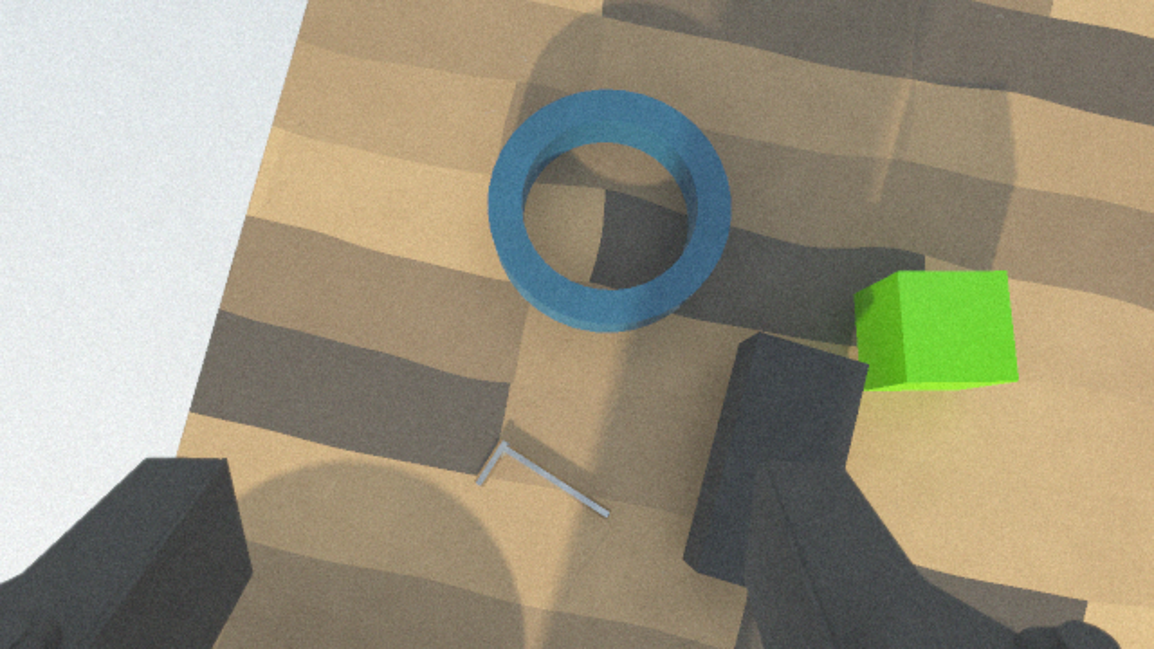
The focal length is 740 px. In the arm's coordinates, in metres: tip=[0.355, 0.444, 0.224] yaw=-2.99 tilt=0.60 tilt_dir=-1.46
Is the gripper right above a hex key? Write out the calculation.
Hex key: pixel (541, 473)
Spot straight below the gripper: (537, 468)
Gap right in the picture ≈ 0.002 m
Gap up in the picture ≈ -0.002 m
Picture right, in the arm's axes = (cos(yaw), sin(yaw)) = (cos(-2.99), sin(-2.99)) = (-0.989, -0.151)
Picture up, in the arm's axes = (-sin(yaw), cos(yaw)) = (0.151, -0.989)
Move = gap right · picture right + gap up · picture up = 0.002 · (-0.989, -0.151) + (-0.002) · (0.151, -0.989) = (-0.002, 0.002) m
New position = tip + move = (0.355, 0.444) + (-0.002, 0.002) = (0.353, 0.446) m
Length of the move = √((-0.002)² + 0.002²) = 0.003 m
Lined up (within 0.02 m)? 0.003 < 0.02, so yes
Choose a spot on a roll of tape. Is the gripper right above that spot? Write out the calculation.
Roll of tape: pixel (631, 130)
Spot straight below the gripper: (537, 468)
Gap right in the picture ≈ 0.041 m
Gap up in the picture ≈ 0.149 m
Picture right, in the arm's axes = (cos(yaw), sin(yaw)) = (cos(-2.99), sin(-2.99)) = (-0.989, -0.151)
Picture up, in the arm's axes = (-sin(yaw), cos(yaw)) = (0.151, -0.989)
Move = gap right · picture right + gap up · picture up = 0.041 · (-0.989, -0.151) + 0.149 · (0.151, -0.989) = (-0.018, -0.154) m
New position = tip + move = (0.355, 0.444) + (-0.018, -0.154) = (0.337, 0.290) m
Length of the move = √((-0.018)² + (-0.154)²) = 0.155 m
Lined up (within 0.02 m)? 0.155 ≥ 0.02, so no
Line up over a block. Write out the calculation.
Block: pixel (769, 424)
Spot straight below the gripper: (537, 468)
Gap right in the picture ≈ 0.093 m
Gap up in the picture ≈ 0.018 m
Picture right, in the arm's axes = (cos(yaw), sin(yaw)) = (cos(-2.99), sin(-2.99)) = (-0.989, -0.151)
Picture up, in the arm's axes = (-sin(yaw), cos(yaw)) = (0.151, -0.989)
Move = gap right · picture right + gap up · picture up = 0.093 · (-0.989, -0.151) + 0.018 · (0.151, -0.989) = (-0.089, -0.032) m
New position = tip + move = (0.355, 0.444) + (-0.089, -0.032) = (0.266, 0.412) m
Length of the move = √((-0.089)² + (-0.032)²) = 0.095 m
Lined up to begin with (within 0.02 m)? 0.095 ≥ 0.02, so no
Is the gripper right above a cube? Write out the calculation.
Cube: pixel (936, 330)
Spot straight below the gripper: (537, 468)
Gap right in the picture ≈ 0.157 m
Gap up in the picture ≈ 0.055 m
Picture right, in the arm's axes = (cos(yaw), sin(yaw)) = (cos(-2.99), sin(-2.99)) = (-0.989, -0.151)
Picture up, in the arm's axes = (-sin(yaw), cos(yaw)) = (0.151, -0.989)
Move = gap right · picture right + gap up · picture up = 0.157 · (-0.989, -0.151) + 0.055 · (0.151, -0.989) = (-0.147, -0.078) m
New position = tip + move = (0.355, 0.444) + (-0.147, -0.078) = (0.208, 0.366) m
Length of the move = √((-0.147)² + (-0.078)²) = 0.166 m
Lined up (within 0.02 m)? 0.166 ≥ 0.02, so no
